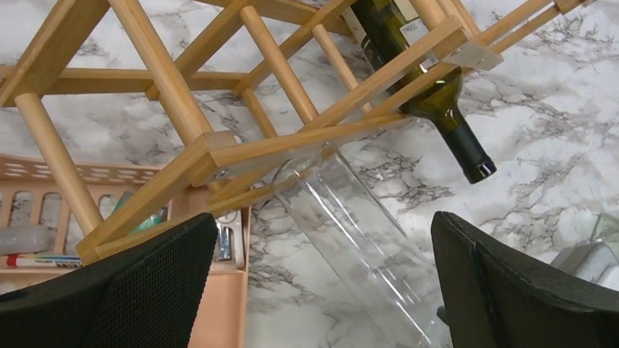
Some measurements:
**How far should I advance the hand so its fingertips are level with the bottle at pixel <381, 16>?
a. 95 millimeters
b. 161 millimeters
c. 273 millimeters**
c

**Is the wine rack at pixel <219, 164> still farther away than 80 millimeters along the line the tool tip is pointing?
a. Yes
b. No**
b

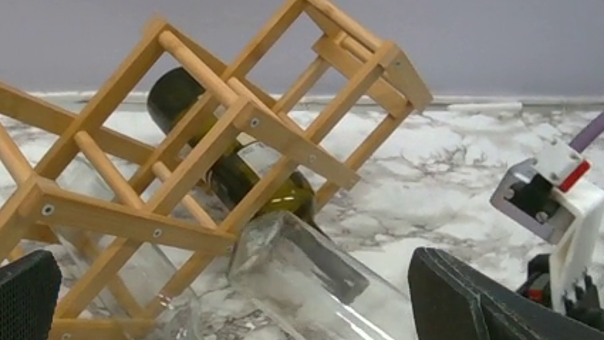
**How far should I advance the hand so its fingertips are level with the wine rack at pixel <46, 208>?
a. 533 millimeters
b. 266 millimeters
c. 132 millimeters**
c

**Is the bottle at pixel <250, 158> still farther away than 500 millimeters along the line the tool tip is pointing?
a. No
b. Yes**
a

